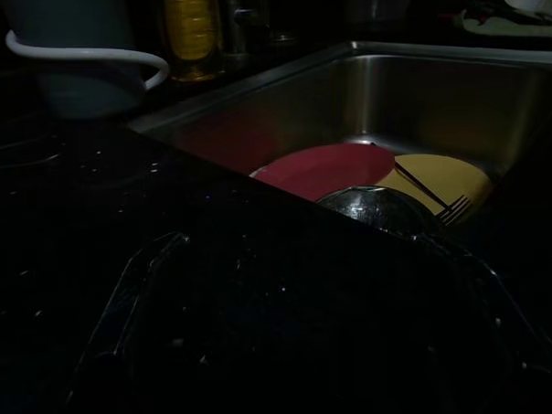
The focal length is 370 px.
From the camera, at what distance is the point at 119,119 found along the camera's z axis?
0.408 m

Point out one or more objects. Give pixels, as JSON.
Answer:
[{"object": "yellow plate", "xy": [440, 182]}]

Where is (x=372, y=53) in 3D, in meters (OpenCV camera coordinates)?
(0.170, -0.271, 0.650)

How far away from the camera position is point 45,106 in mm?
419

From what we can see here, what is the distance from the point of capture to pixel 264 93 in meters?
0.541

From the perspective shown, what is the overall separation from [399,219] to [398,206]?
0.061 feet

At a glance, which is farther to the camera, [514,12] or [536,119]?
[514,12]

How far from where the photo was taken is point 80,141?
349 mm

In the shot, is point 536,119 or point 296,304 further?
point 536,119

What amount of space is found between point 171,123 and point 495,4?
0.650 metres

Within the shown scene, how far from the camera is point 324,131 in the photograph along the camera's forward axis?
657 mm

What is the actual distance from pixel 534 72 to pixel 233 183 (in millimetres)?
511

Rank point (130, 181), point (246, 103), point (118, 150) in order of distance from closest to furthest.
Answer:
point (130, 181) → point (118, 150) → point (246, 103)

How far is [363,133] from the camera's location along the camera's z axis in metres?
0.707

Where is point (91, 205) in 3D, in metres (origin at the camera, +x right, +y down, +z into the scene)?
(-0.124, -0.001, 0.247)

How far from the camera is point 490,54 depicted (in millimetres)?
571

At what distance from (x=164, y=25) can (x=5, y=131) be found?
22.9 cm

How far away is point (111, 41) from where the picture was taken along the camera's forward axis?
1.207 feet
